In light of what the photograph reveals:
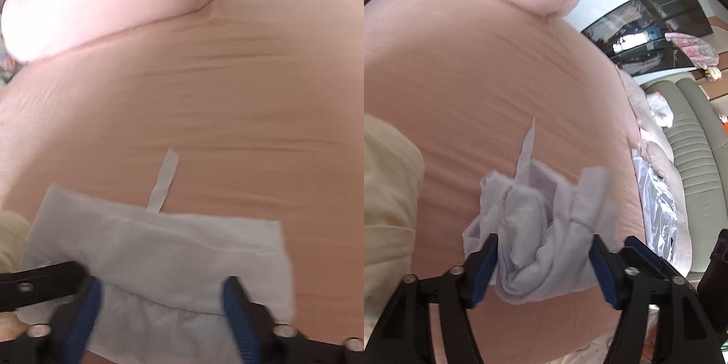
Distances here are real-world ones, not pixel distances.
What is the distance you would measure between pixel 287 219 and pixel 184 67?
1.051 feet

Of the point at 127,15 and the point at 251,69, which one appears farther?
the point at 127,15

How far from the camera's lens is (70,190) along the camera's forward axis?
11.66 inches

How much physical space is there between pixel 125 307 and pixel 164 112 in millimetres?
268

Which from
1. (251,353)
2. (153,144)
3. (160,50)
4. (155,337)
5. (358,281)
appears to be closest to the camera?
(251,353)

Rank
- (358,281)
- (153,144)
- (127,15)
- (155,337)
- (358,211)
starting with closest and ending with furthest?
(155,337)
(358,281)
(358,211)
(153,144)
(127,15)

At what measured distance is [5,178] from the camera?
1.242ft

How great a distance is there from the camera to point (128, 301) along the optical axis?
0.422ft

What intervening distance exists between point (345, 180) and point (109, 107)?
35.0 centimetres

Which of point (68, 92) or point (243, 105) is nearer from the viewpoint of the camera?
point (243, 105)

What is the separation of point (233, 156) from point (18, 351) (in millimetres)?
241

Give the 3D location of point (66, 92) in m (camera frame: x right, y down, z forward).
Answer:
(-0.252, -0.209, 0.506)

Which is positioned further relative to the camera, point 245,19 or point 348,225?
point 245,19

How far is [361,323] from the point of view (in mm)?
129

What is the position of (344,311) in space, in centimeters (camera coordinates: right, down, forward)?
(12.2, 8.9, 13.9)

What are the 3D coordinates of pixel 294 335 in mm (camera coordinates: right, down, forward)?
(38, 49, 66)

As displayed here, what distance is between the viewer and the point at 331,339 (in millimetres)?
131

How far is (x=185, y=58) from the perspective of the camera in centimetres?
43.0

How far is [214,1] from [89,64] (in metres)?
0.47

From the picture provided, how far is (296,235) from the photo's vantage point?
18.8 cm

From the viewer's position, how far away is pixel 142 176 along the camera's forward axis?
0.899 feet

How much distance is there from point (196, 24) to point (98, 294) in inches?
25.21

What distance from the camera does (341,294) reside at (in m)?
0.15
